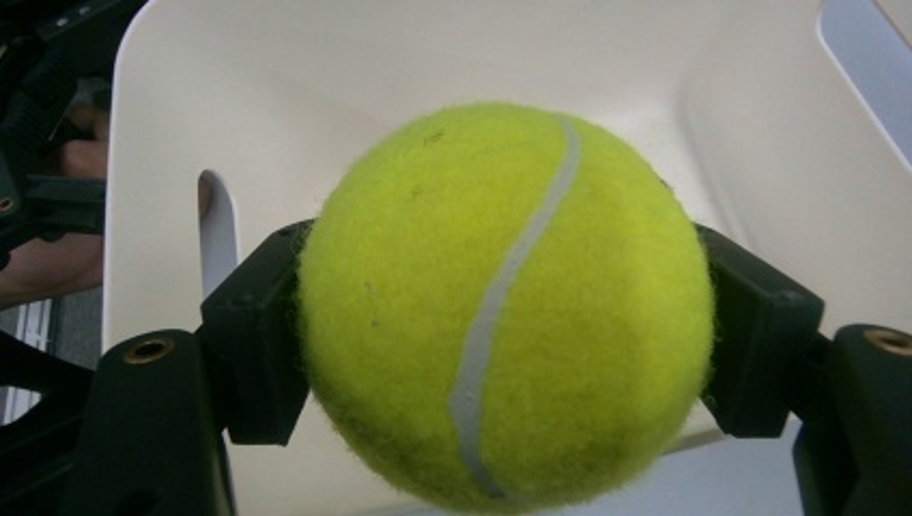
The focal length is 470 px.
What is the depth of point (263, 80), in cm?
20.6
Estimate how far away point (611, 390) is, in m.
0.064
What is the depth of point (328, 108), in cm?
23.4
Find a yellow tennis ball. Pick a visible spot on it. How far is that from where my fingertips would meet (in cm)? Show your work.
Where the fingertips would meet: at (492, 284), depth ≈ 11.2 cm
Yellow tennis ball: at (504, 293), depth ≈ 6.3 cm
Ahead = object depth - fingertip depth = 6.3 - 11.2 = -4.9 cm
Right of the fingertips ≈ -0.2 cm
Down from the fingertips ≈ -0.2 cm
Distance = √(ahead² + right² + down²) = √((-4.9)² + (-0.2)² + (-0.2)²) = 4.9 cm
